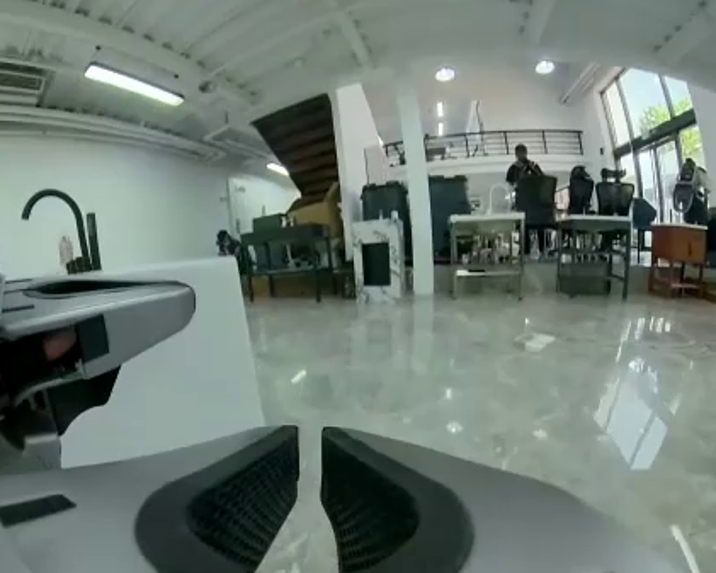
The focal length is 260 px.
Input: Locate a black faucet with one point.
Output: (80, 223)
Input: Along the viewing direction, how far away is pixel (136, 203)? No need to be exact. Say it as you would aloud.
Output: Ten feet
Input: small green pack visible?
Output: No
